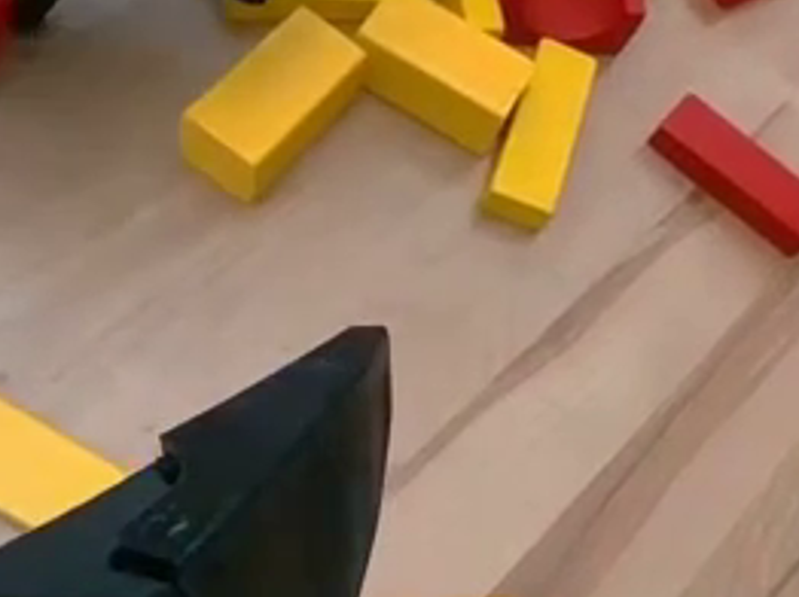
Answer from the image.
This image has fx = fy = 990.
Prompt: Pushed sideways the short way to the frame's border, which border does the yellow block at (269, 108) hit, left or right?
[A] right [B] left
Response: [B]

Prompt: Suppose two copies of the yellow block at (269, 108) slid sideways at the same speed in opposite directions. Which way, right or left, is the one that exits the photo last going?
[A] right [B] left
Response: [A]

